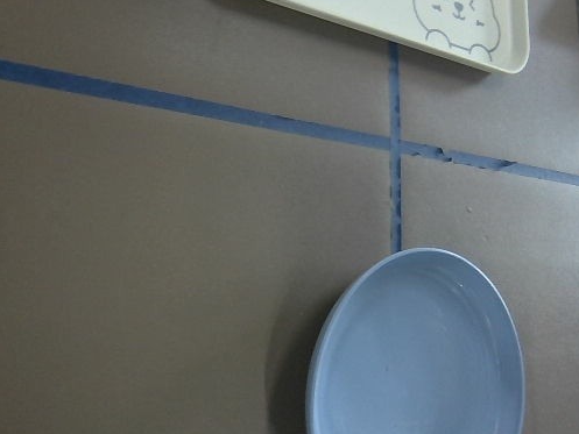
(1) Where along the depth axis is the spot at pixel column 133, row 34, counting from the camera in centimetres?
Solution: 29.7
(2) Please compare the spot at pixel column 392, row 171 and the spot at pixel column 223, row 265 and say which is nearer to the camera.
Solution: spot at pixel column 223, row 265
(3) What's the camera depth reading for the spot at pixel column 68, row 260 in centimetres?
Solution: 26.8
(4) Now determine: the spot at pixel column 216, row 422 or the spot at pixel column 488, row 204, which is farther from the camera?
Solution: spot at pixel column 488, row 204
